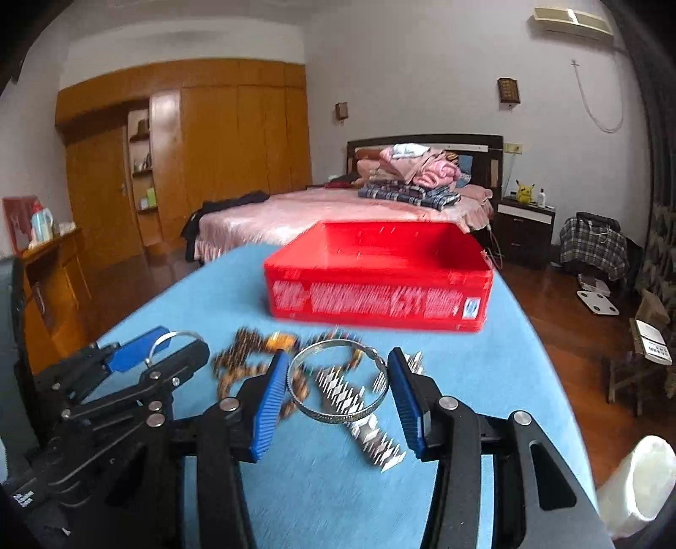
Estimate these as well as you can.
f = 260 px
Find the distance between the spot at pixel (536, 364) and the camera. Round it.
Looks like 0.19 meters.
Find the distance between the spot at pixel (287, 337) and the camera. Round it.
Looks like 0.26 meters.
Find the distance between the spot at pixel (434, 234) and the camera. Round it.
Looks like 0.43 meters.
